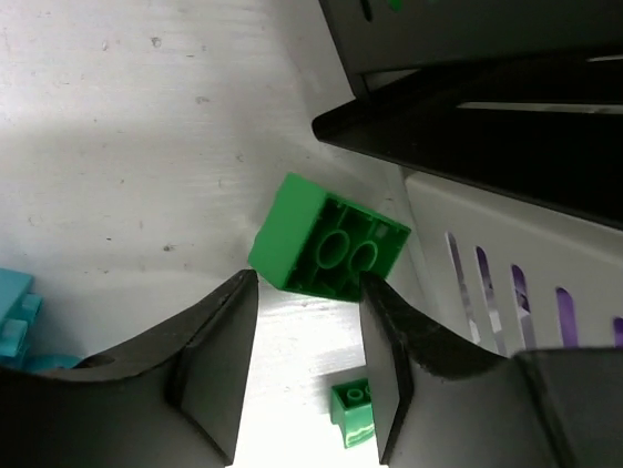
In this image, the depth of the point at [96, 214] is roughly 13.4 cm.
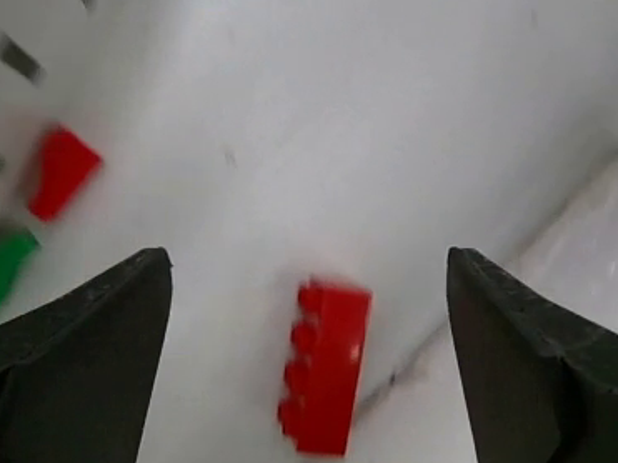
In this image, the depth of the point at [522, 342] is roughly 9.0 cm.
